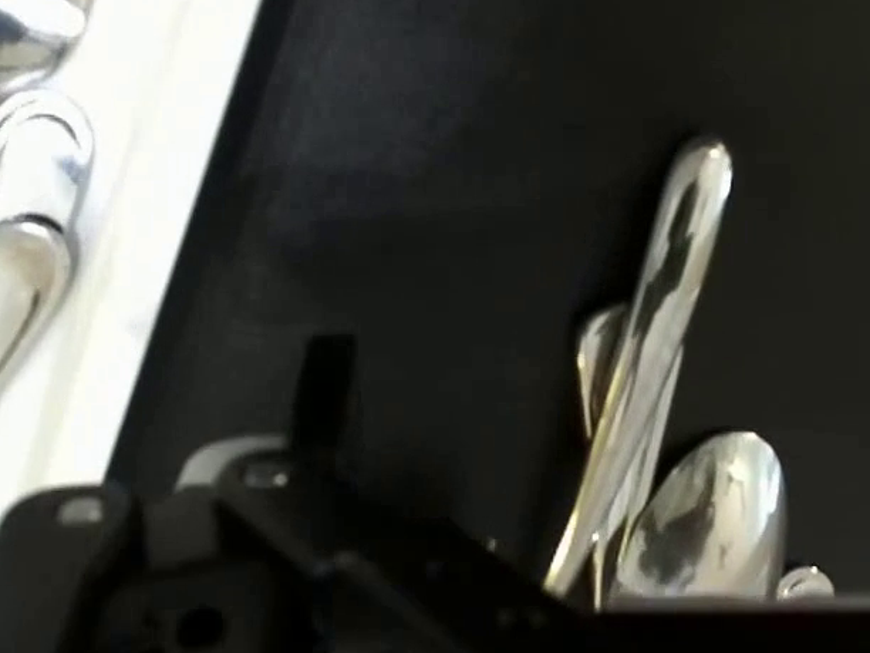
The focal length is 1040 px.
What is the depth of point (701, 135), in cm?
20.9
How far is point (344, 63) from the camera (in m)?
0.194
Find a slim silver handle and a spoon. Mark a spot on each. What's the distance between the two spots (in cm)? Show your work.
Slim silver handle: at (663, 335), depth ~ 22.3 cm
Spoon: at (708, 518), depth ~ 23.4 cm
Offset in the image plane ~ 4.4 cm
Depth offset = 23.4 - 22.3 = 1.1 cm
Straight-line distance = sqrt(offset in the image plane**2 + depth offset**2) = sqrt(4.4**2 + 1.1**2) = 4.5 cm
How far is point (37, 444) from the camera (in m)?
0.206
